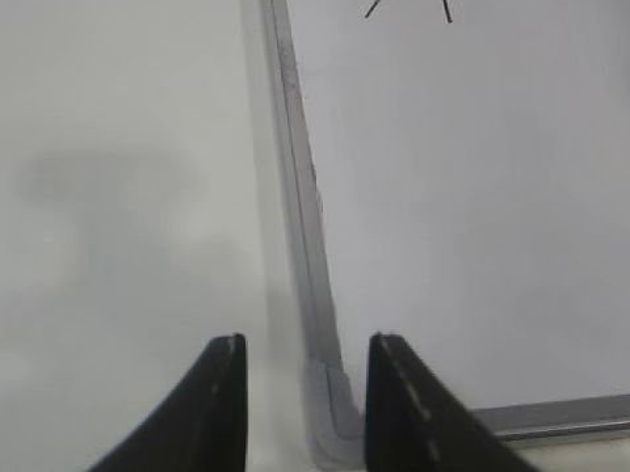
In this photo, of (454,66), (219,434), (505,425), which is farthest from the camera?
(454,66)

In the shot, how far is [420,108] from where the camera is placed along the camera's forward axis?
457 mm

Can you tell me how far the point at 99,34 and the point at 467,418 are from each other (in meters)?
0.471

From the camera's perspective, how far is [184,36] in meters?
0.488

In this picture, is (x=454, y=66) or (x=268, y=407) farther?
(x=454, y=66)

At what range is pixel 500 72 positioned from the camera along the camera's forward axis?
47.7 cm

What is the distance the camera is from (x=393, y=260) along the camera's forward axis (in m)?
0.394

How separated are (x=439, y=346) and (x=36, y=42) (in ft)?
1.194

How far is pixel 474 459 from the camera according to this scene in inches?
3.14

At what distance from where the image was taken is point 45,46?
0.475 m

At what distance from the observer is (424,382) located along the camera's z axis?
99 mm

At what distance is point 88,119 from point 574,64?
0.355 metres

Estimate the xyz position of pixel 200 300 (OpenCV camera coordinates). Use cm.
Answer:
(-6.8, 3.8, 37.9)

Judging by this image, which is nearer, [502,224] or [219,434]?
[219,434]

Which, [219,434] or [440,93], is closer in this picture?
[219,434]

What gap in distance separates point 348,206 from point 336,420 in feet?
0.444

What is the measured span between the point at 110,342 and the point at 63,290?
1.79 inches

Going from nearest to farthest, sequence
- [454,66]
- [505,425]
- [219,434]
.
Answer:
[219,434], [505,425], [454,66]

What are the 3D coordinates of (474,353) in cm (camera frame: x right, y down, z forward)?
(8.9, 6.5, 36.7)

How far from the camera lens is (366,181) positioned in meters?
0.422

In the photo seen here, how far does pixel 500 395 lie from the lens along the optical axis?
356mm

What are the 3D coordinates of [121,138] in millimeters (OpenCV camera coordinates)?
(-132, -67, 436)

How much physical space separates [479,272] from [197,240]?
173 millimetres
